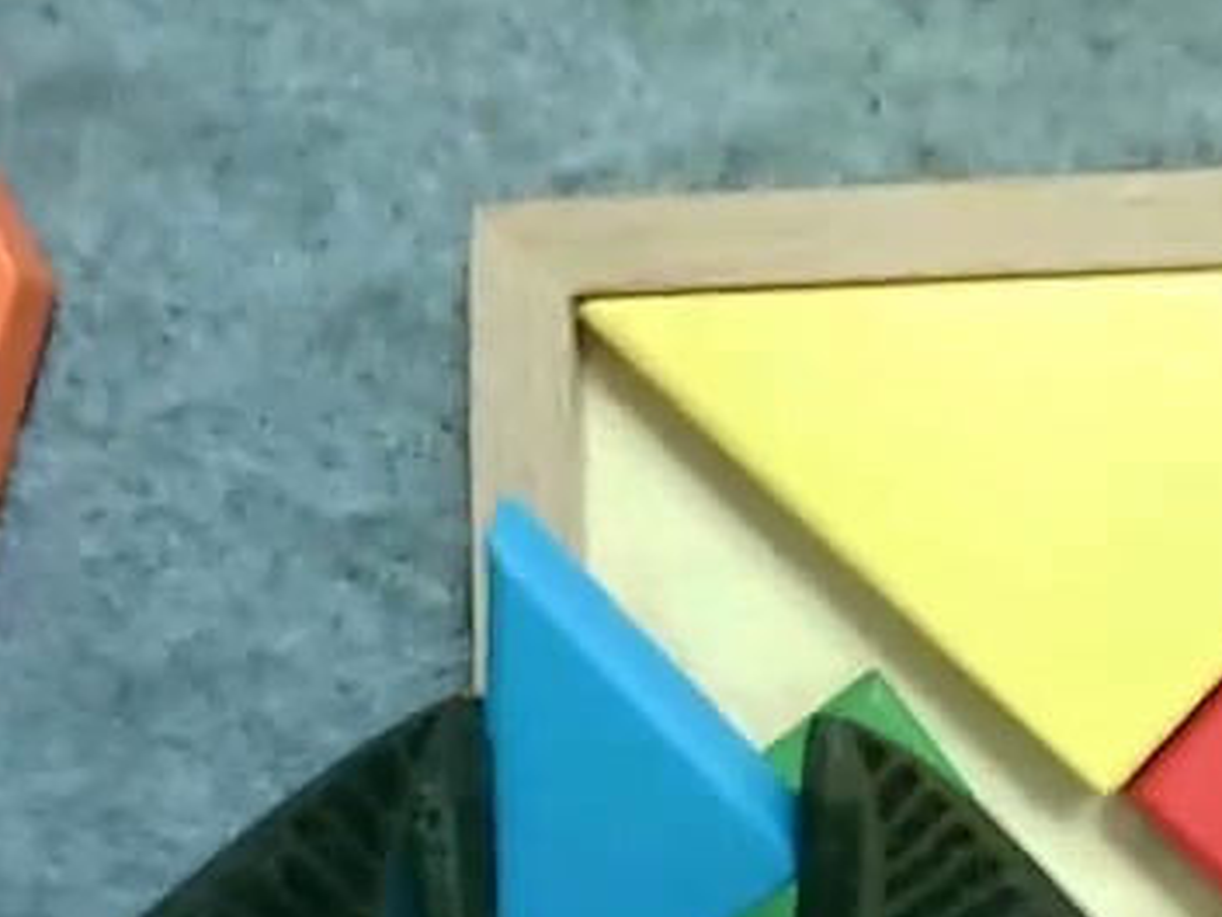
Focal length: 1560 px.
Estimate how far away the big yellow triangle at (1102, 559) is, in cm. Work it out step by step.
Real size ≈ 4.8 cm
Edges: (1089, 276), (1113, 790)
Apparent size = √((1113 - 1089)² + (790 - 276)²) = 515 px
Depth = focal length × real size / apparent size = 1560 × 4.8 / 515 = 14.5 cm
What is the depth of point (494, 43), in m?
0.168
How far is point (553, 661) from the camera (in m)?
0.122
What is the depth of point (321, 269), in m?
0.167
